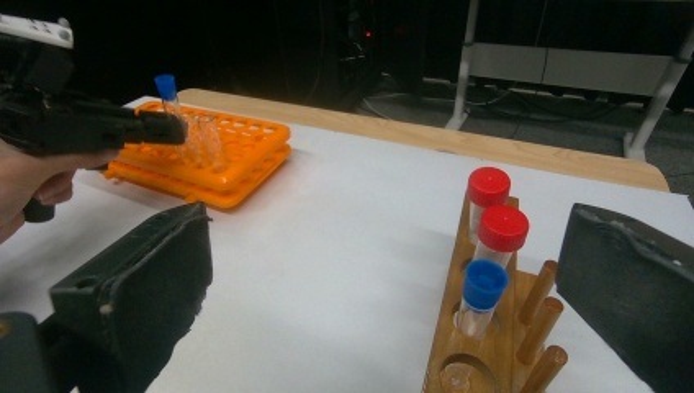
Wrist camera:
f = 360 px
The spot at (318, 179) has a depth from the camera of 418 mm.
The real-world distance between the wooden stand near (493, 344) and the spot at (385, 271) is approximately 148 mm.
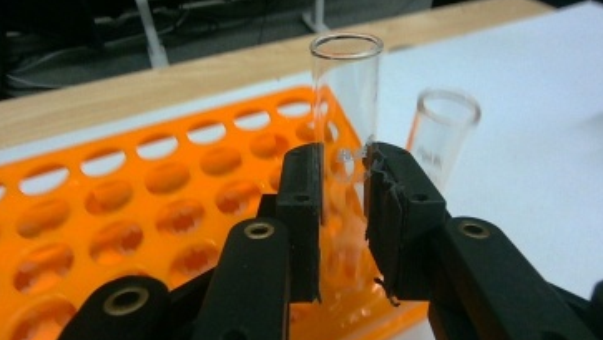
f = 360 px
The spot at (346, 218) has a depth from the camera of 83 mm.
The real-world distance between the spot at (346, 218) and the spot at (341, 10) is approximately 2029 mm.
